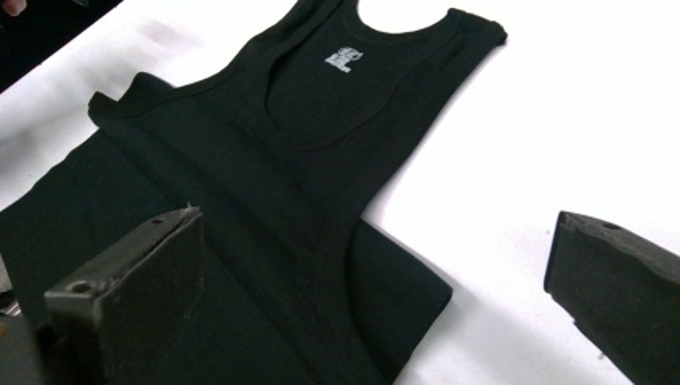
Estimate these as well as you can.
What's the depth to the surface at (319, 90)?
About 11.0 in
Of the two, the surface at (210, 291) and the surface at (137, 284), which is closest to the camera?
The surface at (137, 284)
What depth does the camera see the surface at (427, 121) at?
About 9.3 in
